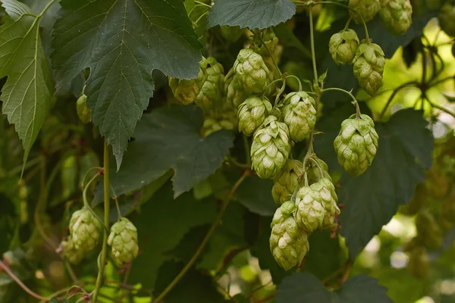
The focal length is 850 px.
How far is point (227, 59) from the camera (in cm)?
59.8
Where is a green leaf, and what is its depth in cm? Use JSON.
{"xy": [385, 179], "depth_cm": 58.8}
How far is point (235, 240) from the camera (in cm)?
71.6
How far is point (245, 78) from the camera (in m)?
0.469
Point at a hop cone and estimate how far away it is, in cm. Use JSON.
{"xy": [287, 238], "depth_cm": 44.0}
